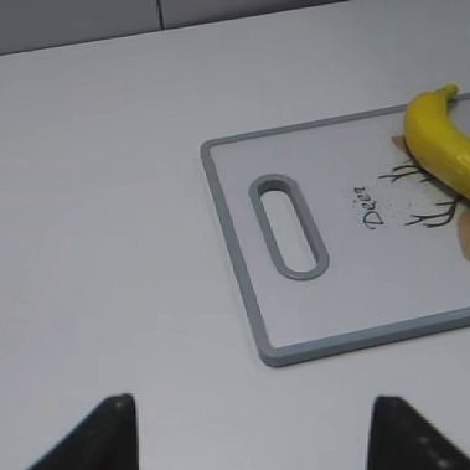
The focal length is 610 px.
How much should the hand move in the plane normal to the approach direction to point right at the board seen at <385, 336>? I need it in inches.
The sideways and vertical offset from the gripper's axis to the board seen at <385, 336> is 3.5 inches to the right and 3.9 inches down.
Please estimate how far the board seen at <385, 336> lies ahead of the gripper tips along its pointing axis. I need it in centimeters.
Approximately 25.3 centimeters.
